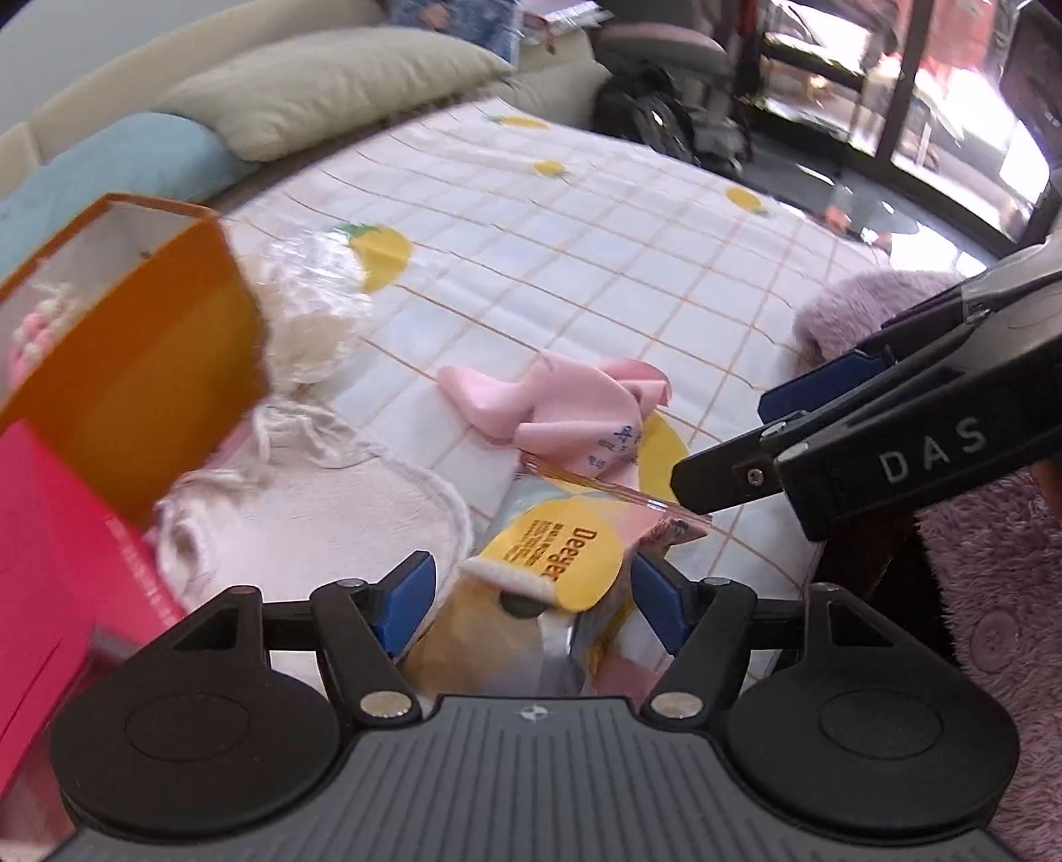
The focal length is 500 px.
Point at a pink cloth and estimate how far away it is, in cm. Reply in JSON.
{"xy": [573, 414], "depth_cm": 21.8}
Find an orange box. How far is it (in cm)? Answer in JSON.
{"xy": [149, 381], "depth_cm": 17.8}
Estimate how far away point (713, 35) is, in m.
1.129
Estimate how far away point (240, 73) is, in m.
0.441
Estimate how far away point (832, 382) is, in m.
0.157
